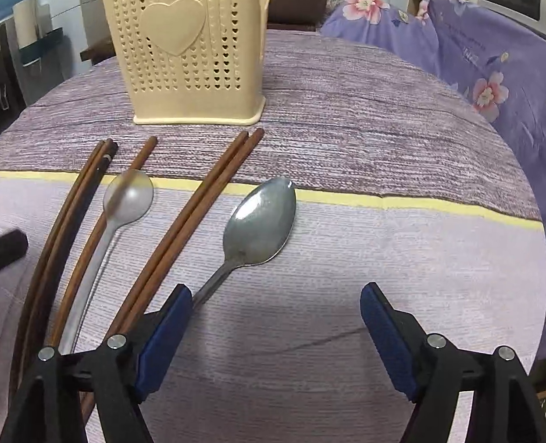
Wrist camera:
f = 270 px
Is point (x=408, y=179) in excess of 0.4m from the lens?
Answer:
no
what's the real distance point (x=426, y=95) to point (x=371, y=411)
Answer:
0.377m
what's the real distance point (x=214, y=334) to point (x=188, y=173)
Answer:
0.119m
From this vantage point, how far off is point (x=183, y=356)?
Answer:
0.111m
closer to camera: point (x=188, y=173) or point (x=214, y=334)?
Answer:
point (x=214, y=334)
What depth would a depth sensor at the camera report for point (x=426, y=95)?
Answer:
0.304m
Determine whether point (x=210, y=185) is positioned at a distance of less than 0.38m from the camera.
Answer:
yes
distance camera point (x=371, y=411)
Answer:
0.093m
